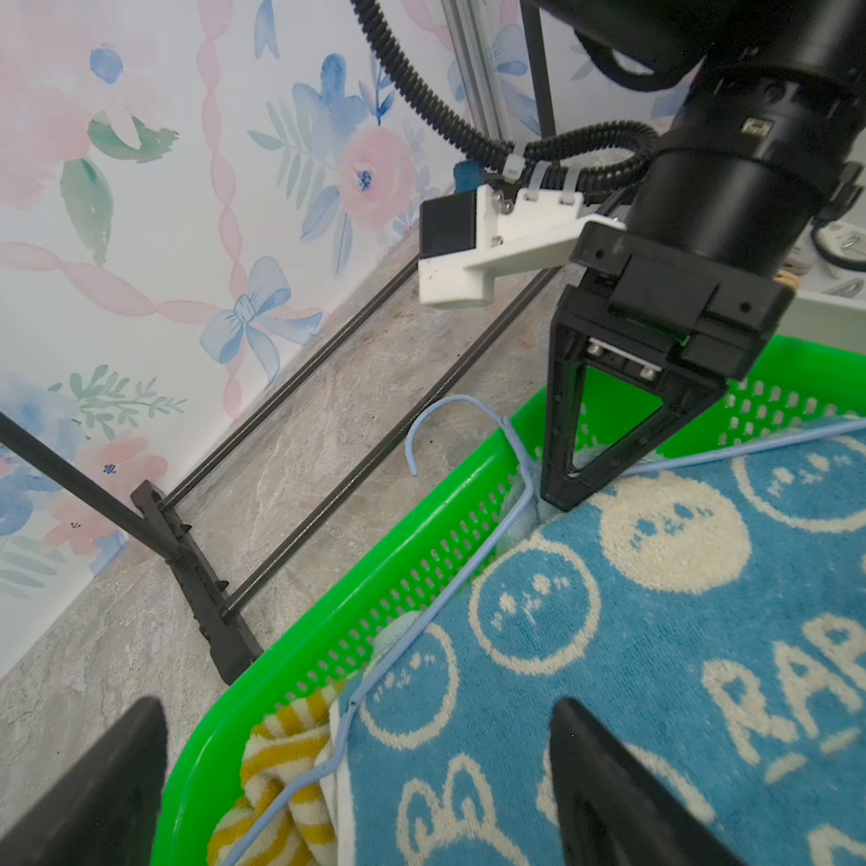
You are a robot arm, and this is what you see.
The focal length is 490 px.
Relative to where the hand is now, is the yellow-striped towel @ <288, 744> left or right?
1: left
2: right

1

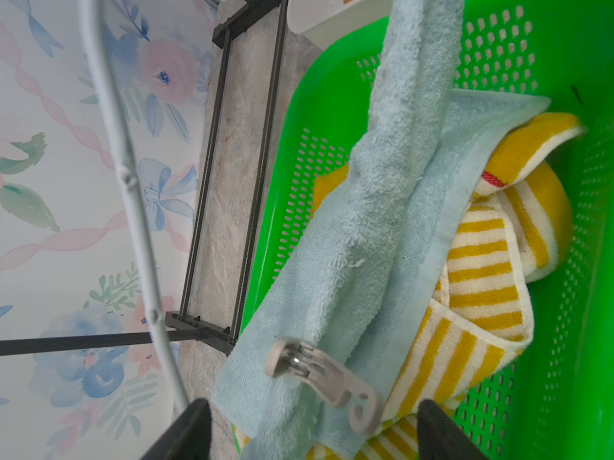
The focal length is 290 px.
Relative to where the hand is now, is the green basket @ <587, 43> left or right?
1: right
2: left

1

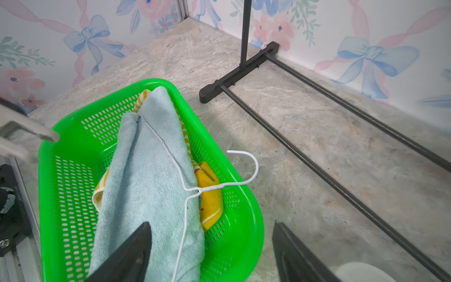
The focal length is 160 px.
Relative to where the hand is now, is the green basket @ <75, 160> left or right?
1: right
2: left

2

